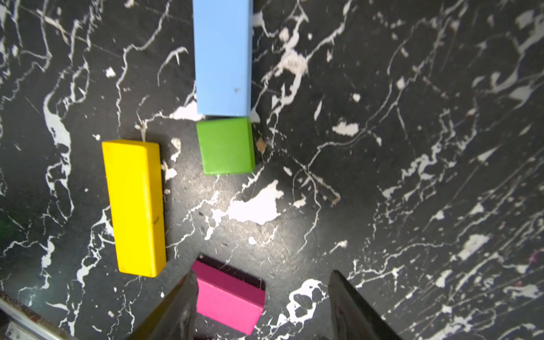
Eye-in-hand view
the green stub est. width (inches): 1.3
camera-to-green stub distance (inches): 4.4
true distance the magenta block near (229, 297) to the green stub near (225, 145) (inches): 4.0
